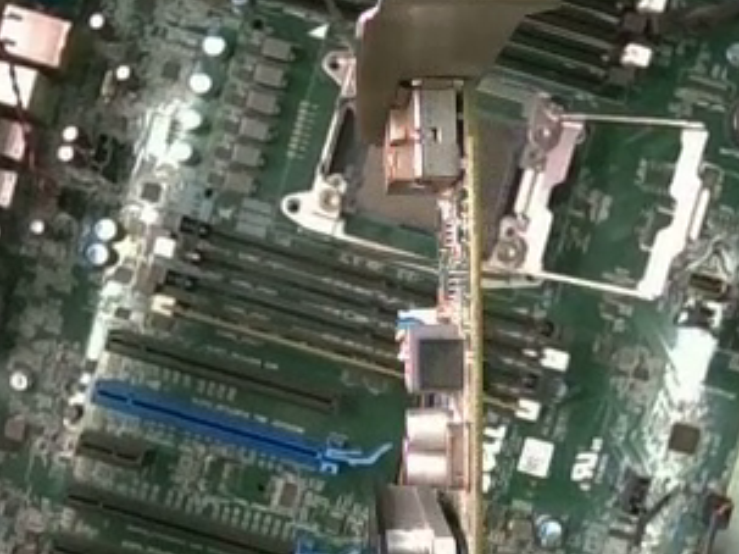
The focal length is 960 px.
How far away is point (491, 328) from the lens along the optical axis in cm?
36.4

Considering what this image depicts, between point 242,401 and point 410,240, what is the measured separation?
0.290 feet

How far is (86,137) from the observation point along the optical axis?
367mm

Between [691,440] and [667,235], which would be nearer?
[667,235]

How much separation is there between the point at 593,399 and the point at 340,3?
17.8 cm

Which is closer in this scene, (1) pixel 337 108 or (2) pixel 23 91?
(2) pixel 23 91

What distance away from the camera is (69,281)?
36.7 cm

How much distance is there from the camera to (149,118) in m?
0.369

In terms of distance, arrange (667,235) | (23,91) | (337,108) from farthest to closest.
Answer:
(337,108) > (23,91) > (667,235)

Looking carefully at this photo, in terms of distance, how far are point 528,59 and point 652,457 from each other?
15.8 cm

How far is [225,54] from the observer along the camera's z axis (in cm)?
36.8

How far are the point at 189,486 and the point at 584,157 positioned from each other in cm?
19.6

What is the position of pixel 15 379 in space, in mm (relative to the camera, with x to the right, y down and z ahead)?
(-135, 39, 365)

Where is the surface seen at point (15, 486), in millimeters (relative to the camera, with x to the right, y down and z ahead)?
(-136, 81, 364)

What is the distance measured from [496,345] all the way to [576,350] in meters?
0.031

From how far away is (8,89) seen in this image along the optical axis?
34.0 centimetres

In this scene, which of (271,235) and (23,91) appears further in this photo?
(271,235)

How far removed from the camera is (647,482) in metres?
0.359

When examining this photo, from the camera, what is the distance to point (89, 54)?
37.0 cm

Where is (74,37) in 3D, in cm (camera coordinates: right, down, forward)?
(-10.4, -8.4, 34.7)

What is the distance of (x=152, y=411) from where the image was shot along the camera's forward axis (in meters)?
0.358

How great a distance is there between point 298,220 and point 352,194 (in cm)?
2.3

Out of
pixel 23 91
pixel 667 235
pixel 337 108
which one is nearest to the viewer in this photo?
pixel 667 235
